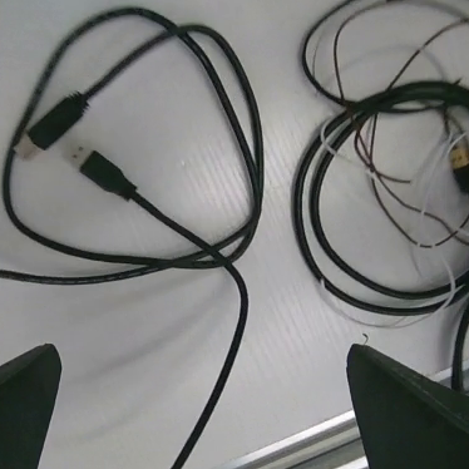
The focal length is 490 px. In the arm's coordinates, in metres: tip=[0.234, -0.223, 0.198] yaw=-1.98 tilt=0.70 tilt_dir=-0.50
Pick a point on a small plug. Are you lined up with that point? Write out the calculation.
Small plug: at (49, 128)
Going straight down, the gripper lands at: (184, 271)
Gap right in the picture ~ -0.082 m
Gap up in the picture ~ 0.090 m
Picture right, in the arm's axes = (cos(yaw), sin(yaw)) = (cos(-1.98), sin(-1.98)) = (-0.398, -0.917)
Picture up, in the arm's axes = (-sin(yaw), cos(yaw)) = (0.917, -0.398)
Move = gap right * picture right + gap up * picture up = -0.082 * (-0.398, -0.917) + 0.090 * (0.917, -0.398) = (0.115, 0.039) m
New position = tip + move = (0.234, -0.223) + (0.115, 0.039) = (0.349, -0.184) m
Length of the move = sqrt(0.115**2 + 0.039**2) = 0.121 m
Lined up (within 0.02 m)? 0.121 >= 0.02, so no
